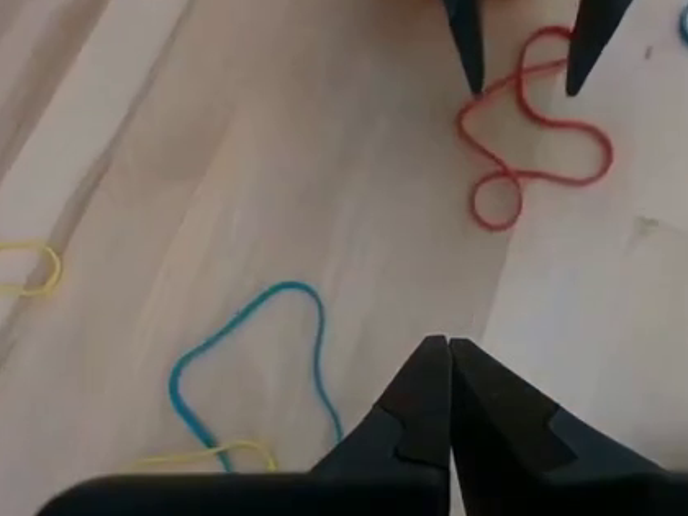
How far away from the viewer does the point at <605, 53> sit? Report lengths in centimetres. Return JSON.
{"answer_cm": 24.0}
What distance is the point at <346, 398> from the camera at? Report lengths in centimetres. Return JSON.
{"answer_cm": 20.7}
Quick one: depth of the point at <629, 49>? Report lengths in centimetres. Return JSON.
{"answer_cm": 23.8}
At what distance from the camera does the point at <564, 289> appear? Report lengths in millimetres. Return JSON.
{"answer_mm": 206}
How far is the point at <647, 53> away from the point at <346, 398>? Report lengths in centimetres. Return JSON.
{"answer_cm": 20.8}
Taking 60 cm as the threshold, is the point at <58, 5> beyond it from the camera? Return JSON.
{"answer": false}
